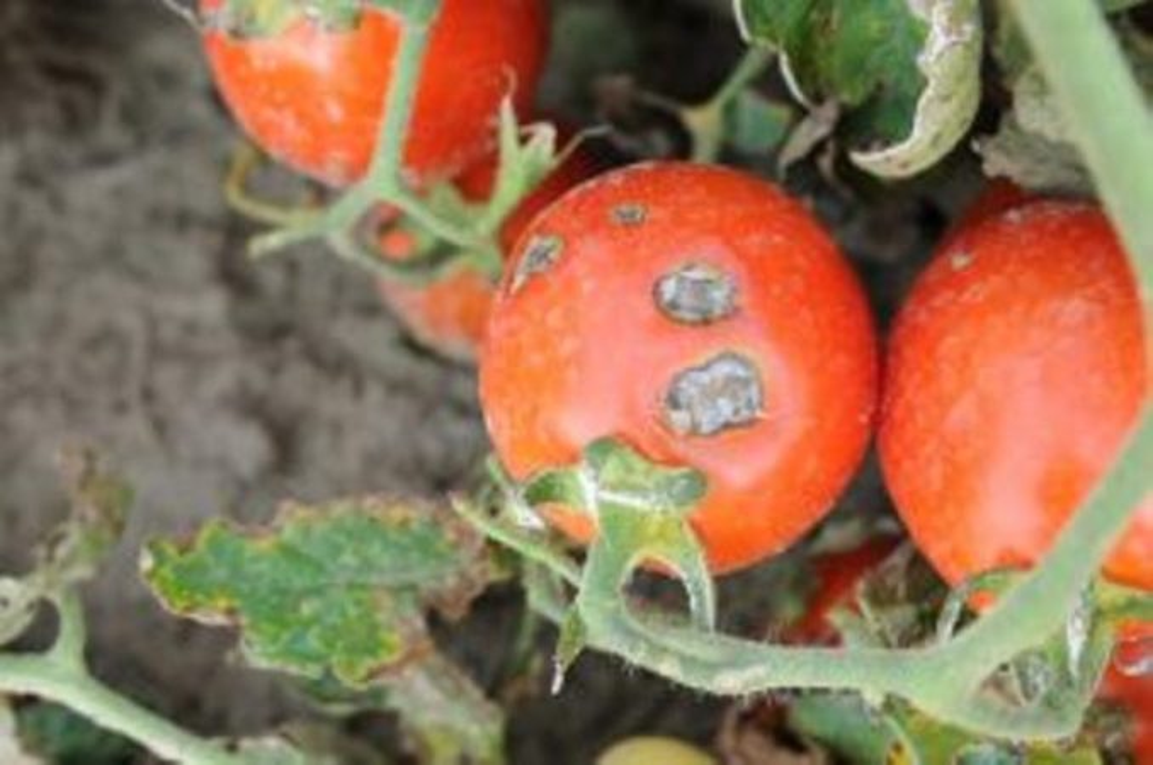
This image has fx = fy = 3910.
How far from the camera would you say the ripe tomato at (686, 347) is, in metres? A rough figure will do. Approx. 0.56 metres.
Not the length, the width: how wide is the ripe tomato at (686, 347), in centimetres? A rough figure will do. Approx. 6 centimetres.
